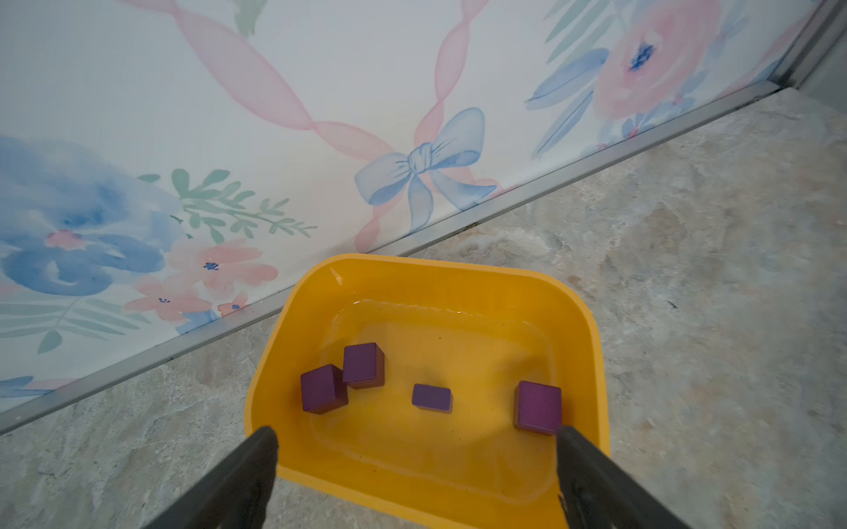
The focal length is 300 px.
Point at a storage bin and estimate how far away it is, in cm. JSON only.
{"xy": [413, 278], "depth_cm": 26.6}
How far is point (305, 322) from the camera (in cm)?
26.9
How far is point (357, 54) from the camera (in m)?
0.22
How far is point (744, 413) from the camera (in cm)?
21.9
